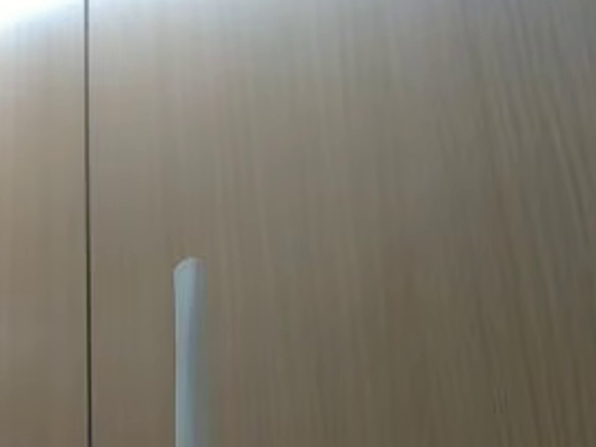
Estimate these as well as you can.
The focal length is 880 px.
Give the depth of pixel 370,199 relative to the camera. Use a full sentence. The estimated depth of pixel 370,199 from the camera is 0.546 m.
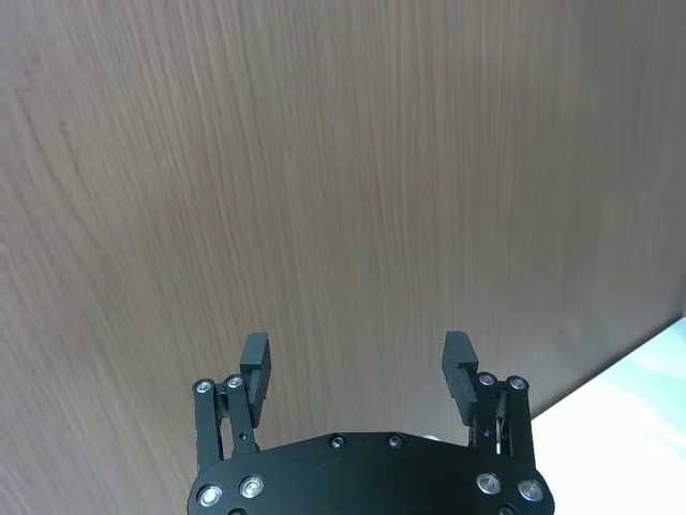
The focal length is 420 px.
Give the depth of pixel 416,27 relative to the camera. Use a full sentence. The estimated depth of pixel 416,27 from the camera is 0.257 m.
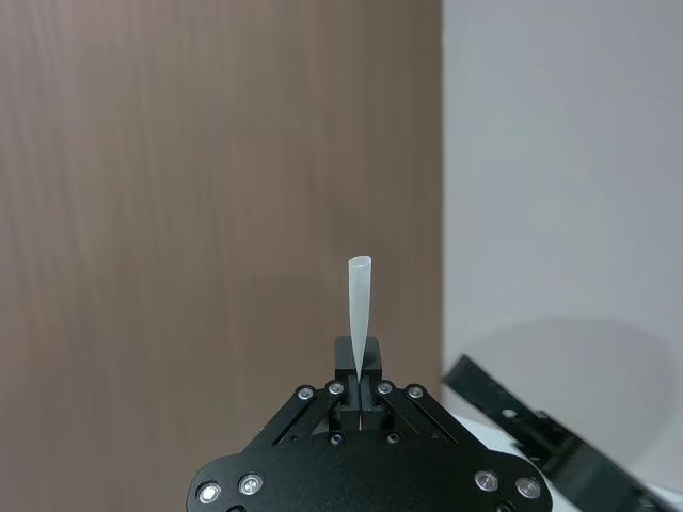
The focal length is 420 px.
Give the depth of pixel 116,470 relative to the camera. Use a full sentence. The estimated depth of pixel 116,470 from the camera is 0.343 m.
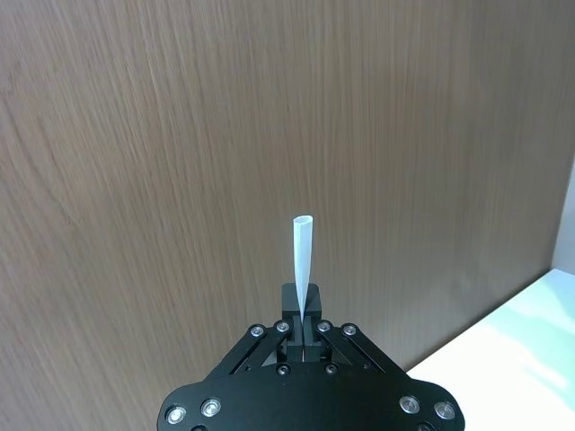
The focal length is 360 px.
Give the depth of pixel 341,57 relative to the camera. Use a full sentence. The estimated depth of pixel 341,57 from the camera is 0.268 m.
